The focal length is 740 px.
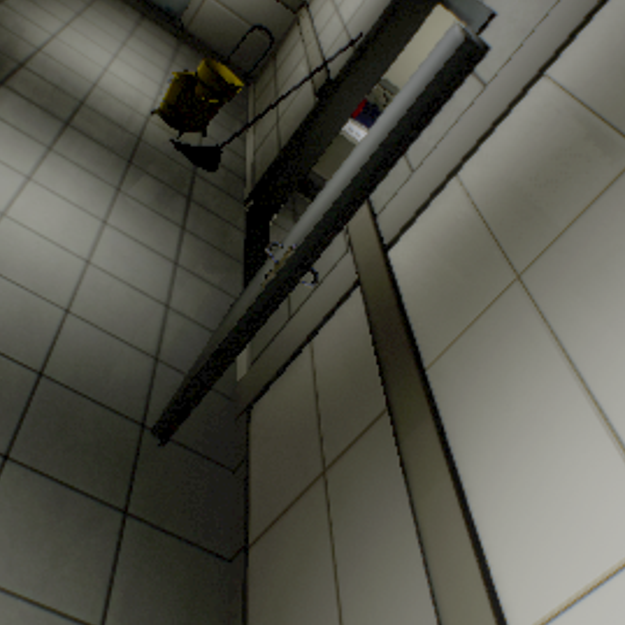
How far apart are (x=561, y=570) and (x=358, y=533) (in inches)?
32.2

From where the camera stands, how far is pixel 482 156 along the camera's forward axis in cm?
299

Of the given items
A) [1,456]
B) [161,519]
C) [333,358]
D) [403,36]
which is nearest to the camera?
[1,456]

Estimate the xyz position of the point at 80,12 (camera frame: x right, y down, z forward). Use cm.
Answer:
(-229, -295, 698)

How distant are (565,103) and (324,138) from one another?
3071 mm

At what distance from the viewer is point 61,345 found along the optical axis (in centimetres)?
330

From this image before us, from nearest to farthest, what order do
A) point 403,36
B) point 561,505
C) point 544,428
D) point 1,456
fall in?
point 561,505, point 544,428, point 1,456, point 403,36

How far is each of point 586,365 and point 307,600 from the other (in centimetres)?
118

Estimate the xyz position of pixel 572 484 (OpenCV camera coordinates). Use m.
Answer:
(0.59, 0.39, 1.80)

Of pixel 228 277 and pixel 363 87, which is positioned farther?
pixel 363 87

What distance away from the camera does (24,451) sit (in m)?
2.73

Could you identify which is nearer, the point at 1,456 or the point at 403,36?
the point at 1,456

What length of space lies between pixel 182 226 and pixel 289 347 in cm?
173

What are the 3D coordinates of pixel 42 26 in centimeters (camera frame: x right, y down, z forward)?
(-232, -246, 608)

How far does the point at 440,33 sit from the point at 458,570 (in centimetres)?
797

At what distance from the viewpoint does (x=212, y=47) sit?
8622 mm

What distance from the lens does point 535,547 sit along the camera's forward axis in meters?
1.80

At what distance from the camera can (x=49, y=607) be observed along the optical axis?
2.36 meters

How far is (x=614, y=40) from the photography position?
2.60 m

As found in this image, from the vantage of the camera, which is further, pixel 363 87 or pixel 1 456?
pixel 363 87

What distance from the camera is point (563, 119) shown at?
8.61 feet

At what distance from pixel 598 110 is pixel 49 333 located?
240 cm

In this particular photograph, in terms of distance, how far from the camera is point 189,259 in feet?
15.4
